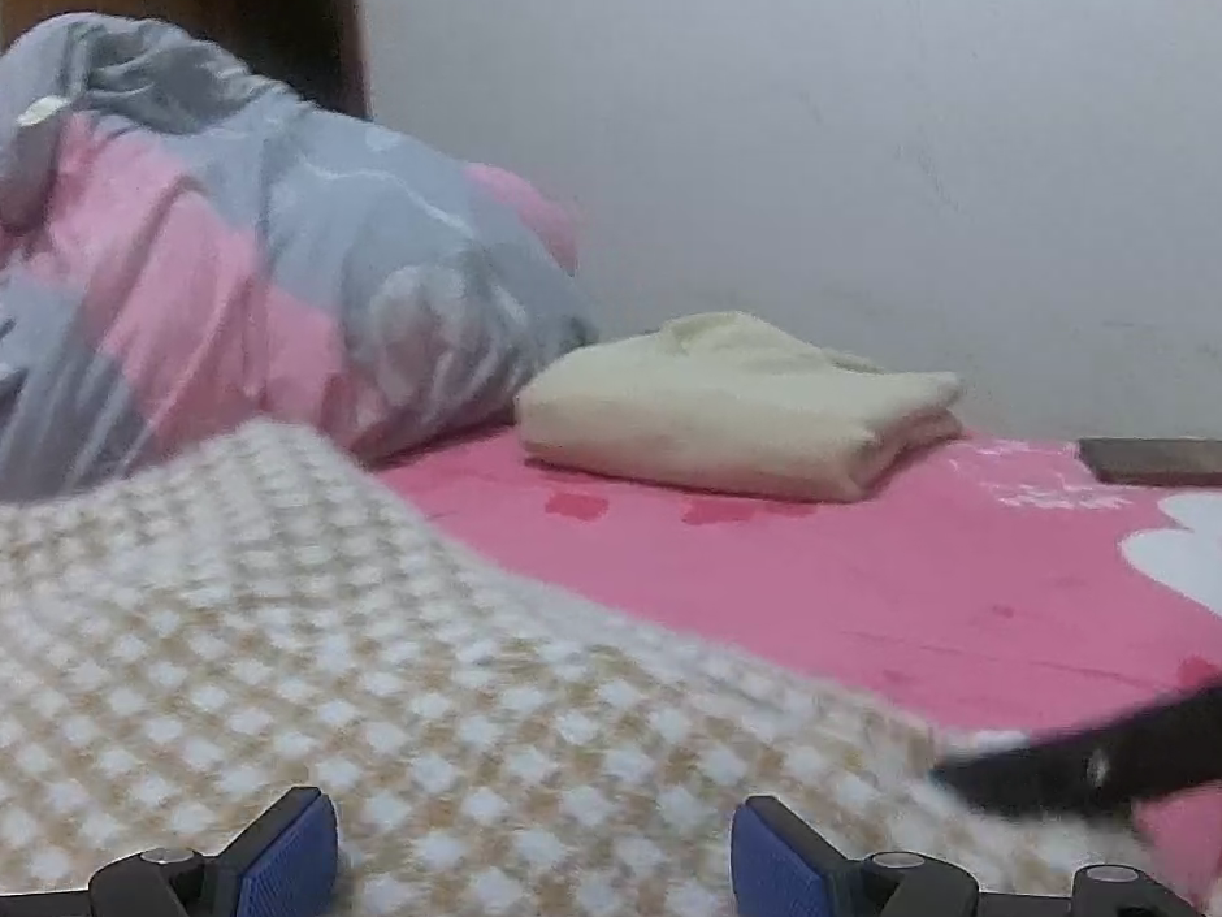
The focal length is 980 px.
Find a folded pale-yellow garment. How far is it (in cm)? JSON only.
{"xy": [739, 412], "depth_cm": 57.4}
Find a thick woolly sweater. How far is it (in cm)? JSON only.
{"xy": [321, 690], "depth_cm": 18.9}
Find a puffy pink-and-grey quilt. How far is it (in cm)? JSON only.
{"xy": [35, 316], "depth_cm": 52.6}
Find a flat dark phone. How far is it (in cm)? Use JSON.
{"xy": [1190, 461], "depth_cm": 53.0}
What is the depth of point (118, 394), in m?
0.53
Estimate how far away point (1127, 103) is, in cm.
102.7
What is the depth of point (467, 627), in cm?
20.7
